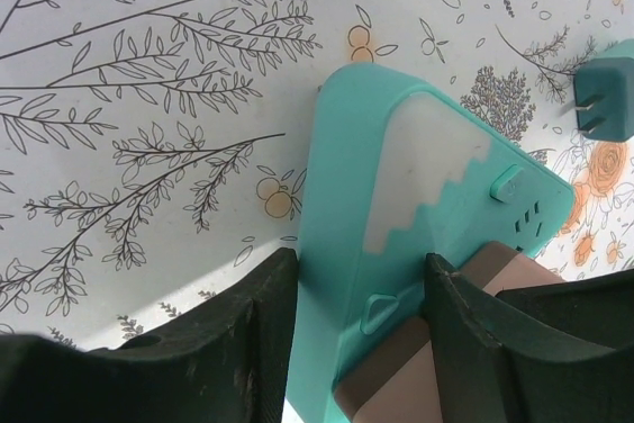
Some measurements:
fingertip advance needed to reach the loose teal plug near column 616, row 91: 0.102 meters.
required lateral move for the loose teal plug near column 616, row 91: Right.
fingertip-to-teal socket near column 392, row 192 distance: 0.036 meters.
